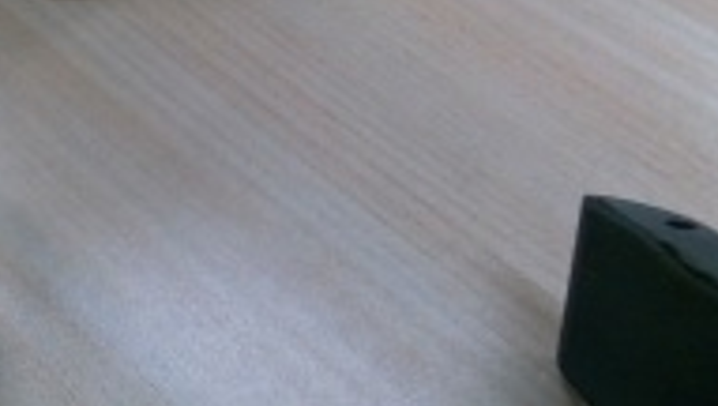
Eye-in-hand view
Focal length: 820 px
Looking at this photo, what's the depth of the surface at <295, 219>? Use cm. 11.6
